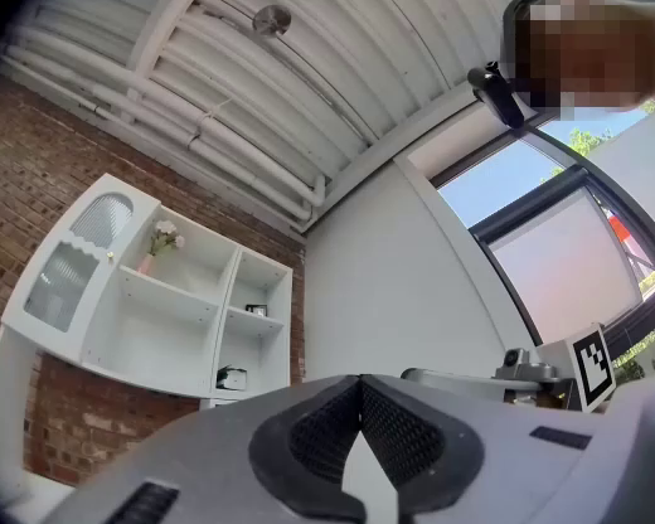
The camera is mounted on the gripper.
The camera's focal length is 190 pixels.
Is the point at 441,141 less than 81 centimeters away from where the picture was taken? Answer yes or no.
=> no
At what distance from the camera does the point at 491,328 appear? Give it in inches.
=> 20.3 inches
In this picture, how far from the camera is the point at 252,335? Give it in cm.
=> 95.2 centimeters
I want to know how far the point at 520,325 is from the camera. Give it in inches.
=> 16.9 inches
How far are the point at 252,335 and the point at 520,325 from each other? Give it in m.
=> 1.198 meters
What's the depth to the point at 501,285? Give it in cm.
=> 53.8 centimeters
